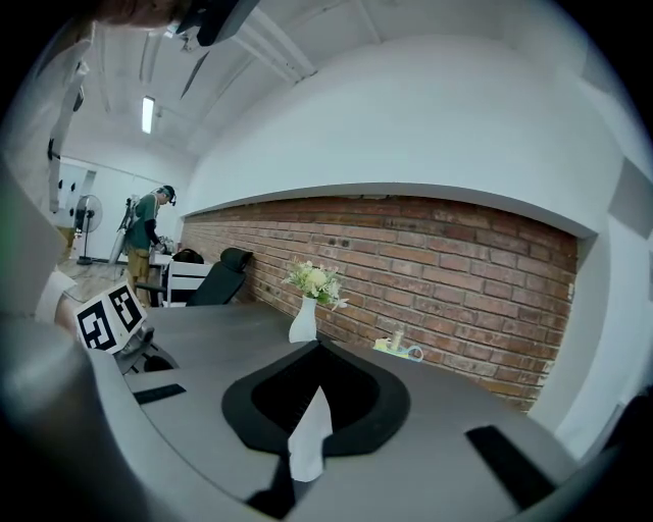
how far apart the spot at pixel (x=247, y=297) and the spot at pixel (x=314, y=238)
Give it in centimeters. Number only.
69.3

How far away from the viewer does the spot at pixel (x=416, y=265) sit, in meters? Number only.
0.545

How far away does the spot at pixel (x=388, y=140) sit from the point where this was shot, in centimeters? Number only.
50.4

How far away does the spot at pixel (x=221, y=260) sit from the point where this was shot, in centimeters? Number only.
105.6

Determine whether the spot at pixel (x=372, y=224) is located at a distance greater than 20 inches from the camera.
yes

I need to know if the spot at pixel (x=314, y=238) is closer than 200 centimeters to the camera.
yes

